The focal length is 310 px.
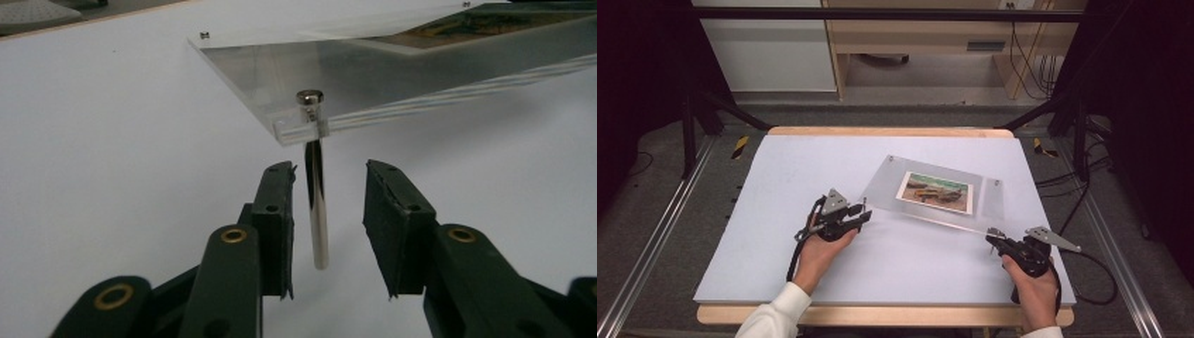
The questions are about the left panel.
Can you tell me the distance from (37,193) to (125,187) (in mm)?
44

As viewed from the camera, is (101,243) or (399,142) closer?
(101,243)

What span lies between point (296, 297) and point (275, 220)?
2.96 inches

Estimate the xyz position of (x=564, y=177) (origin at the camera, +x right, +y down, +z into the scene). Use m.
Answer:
(0.165, 0.006, 0.186)

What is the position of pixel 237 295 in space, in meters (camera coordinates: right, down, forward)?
(-0.010, 0.021, 0.050)

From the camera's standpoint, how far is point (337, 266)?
14.1 cm

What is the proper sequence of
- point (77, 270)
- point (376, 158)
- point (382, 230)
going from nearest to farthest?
point (382, 230)
point (77, 270)
point (376, 158)

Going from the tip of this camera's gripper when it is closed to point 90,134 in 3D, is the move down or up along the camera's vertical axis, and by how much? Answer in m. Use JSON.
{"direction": "up", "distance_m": 0.028}

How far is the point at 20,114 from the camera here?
20.1cm

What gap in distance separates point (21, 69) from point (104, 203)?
16.8 cm

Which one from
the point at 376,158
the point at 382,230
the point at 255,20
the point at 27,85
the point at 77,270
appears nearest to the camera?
the point at 382,230

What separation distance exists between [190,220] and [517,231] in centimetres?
16.9

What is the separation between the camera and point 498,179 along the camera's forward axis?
0.183m

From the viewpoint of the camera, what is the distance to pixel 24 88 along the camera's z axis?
0.723 ft

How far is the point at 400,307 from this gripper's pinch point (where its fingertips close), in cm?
6.5

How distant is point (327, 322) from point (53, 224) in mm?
139

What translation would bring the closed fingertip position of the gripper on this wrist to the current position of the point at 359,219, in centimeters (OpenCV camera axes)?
(2.2, 2.0, 4.7)

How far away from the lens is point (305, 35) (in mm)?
303

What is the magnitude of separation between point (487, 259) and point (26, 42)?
1.195 feet

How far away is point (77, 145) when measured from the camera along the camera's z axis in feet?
0.605

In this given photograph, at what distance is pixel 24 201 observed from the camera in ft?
0.511

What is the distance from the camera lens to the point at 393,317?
0.127m

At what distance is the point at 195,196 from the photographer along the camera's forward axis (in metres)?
0.163

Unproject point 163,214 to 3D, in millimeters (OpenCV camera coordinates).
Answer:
(-68, 24, 155)

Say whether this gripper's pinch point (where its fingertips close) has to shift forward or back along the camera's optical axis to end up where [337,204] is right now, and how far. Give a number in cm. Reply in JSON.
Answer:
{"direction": "forward", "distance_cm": 5.3}

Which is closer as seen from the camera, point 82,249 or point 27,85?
point 82,249

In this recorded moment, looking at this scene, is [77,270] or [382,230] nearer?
[382,230]
